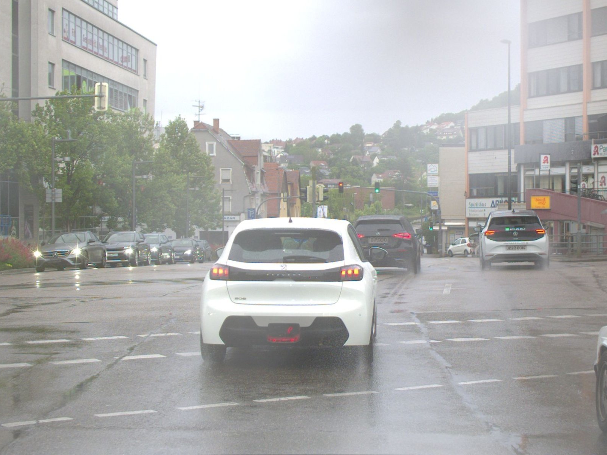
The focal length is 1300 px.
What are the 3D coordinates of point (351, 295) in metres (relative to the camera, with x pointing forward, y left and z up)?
(11.84, -0.44, -0.62)

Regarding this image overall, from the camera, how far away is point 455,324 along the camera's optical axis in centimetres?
1748

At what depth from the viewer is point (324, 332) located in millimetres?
11695

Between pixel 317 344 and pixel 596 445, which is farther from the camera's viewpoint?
pixel 317 344

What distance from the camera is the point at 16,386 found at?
11273 mm

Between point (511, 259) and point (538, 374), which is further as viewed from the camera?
point (511, 259)

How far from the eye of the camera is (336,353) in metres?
11.8

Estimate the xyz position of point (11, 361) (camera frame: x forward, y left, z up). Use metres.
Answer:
(13.31, 2.99, -1.36)

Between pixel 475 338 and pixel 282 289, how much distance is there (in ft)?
15.2

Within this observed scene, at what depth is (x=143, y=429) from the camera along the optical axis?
911cm

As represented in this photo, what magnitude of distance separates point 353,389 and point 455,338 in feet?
15.4

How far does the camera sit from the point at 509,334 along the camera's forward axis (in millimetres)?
16246

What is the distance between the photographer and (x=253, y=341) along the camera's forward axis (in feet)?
38.3

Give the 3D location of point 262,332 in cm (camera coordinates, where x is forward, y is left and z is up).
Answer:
(1173, 37, -94)

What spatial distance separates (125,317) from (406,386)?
770 centimetres

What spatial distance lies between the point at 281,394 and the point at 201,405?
174 cm

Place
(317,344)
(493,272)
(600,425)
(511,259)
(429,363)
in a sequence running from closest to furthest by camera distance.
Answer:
(600,425) < (317,344) < (429,363) < (493,272) < (511,259)

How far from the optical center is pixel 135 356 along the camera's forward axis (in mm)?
13473

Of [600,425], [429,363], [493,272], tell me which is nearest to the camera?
[600,425]

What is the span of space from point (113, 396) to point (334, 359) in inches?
83.4

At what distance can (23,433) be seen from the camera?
895 cm

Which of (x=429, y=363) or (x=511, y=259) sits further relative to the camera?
(x=511, y=259)

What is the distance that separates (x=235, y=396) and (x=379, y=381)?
1.30 meters
